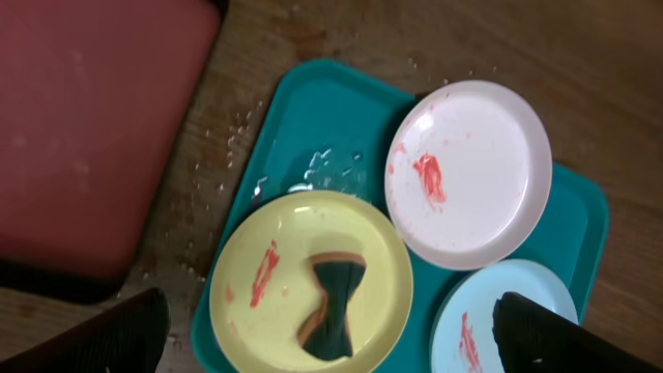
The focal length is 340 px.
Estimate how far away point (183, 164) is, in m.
0.295
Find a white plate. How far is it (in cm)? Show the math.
Pixel: (470, 135)
Edges: (468, 81), (468, 268)
Apparent span = 268 - 81 = 187 px
Actual span ≈ 18.8 cm
Depth = focal length * actual span / apparent span = 340 * 18.8 / 187 = 34.2 cm
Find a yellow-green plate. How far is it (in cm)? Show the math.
Pixel: (314, 223)
Edges: (212, 281), (412, 281)
Apparent span = 412 - 212 = 200 px
Actual span ≈ 18.6 cm
Depth = focal length * actual span / apparent span = 340 * 18.6 / 200 = 31.6 cm
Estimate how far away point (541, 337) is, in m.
0.075
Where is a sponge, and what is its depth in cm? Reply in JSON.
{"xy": [339, 267], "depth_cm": 30.0}
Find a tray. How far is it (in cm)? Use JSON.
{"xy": [337, 113], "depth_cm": 32.5}
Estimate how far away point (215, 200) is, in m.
0.302
